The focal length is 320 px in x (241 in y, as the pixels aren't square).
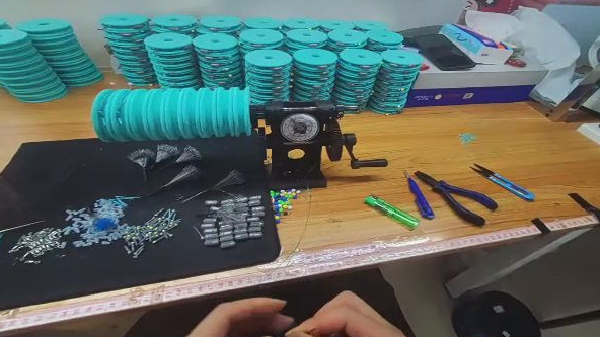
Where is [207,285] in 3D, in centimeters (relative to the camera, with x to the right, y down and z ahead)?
(-9.7, 15.8, 40.1)

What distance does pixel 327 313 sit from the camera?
0.945 ft

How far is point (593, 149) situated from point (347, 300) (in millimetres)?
665

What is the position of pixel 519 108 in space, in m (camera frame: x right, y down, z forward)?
(0.529, -0.188, 0.712)

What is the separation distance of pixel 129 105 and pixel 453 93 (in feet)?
2.046

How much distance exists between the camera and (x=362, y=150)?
0.574 metres

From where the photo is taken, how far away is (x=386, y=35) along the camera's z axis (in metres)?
0.584

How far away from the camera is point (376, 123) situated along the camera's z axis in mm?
631

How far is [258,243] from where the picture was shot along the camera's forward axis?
0.430m

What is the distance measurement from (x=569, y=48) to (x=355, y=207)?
0.802 meters

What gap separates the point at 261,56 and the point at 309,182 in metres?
0.287

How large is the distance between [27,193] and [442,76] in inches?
28.71

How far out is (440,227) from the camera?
0.464 meters

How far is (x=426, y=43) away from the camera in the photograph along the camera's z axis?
1.033 m

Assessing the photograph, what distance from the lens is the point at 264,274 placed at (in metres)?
0.411

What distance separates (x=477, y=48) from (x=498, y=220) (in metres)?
0.443

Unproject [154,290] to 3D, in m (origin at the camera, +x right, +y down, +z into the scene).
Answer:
(-0.149, 0.159, 0.395)

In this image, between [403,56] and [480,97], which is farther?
[480,97]

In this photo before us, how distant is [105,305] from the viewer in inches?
15.09
